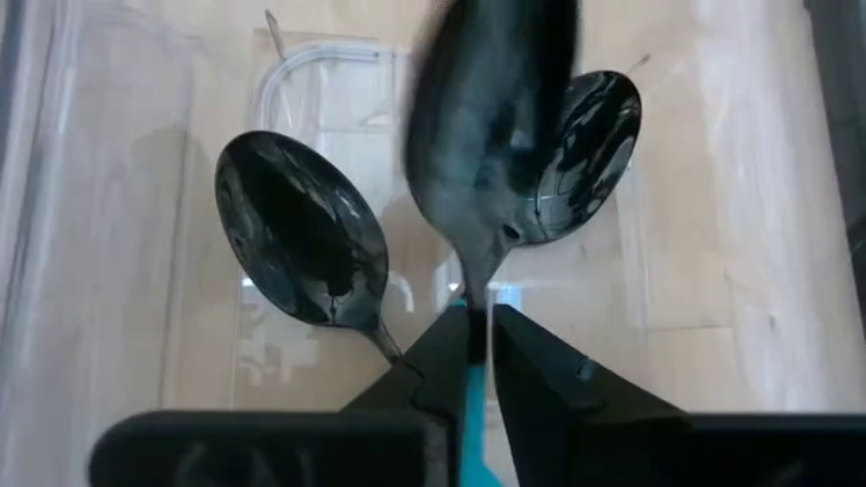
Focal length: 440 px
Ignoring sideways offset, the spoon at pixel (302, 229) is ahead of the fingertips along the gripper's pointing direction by 0.021 meters.
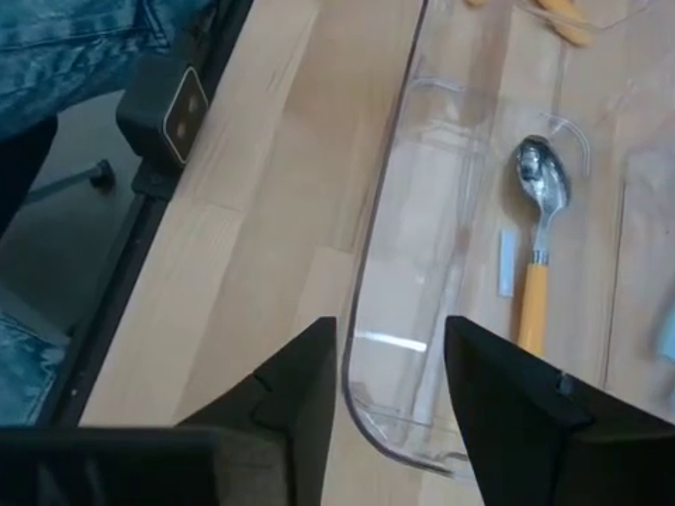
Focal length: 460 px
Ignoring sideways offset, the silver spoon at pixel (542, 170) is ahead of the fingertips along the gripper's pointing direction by 0.204 meters.
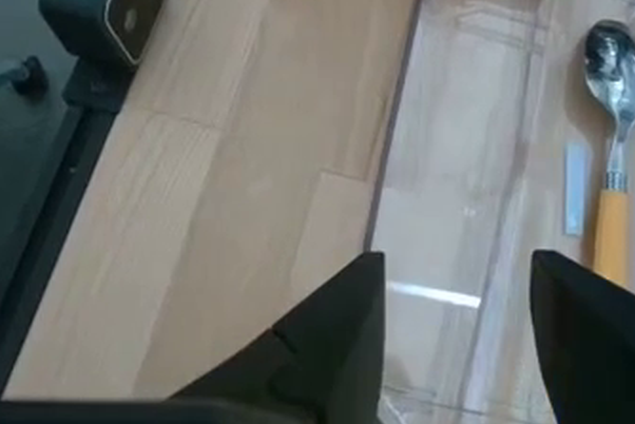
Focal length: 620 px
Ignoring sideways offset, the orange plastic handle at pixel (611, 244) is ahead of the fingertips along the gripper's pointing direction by 0.153 meters.
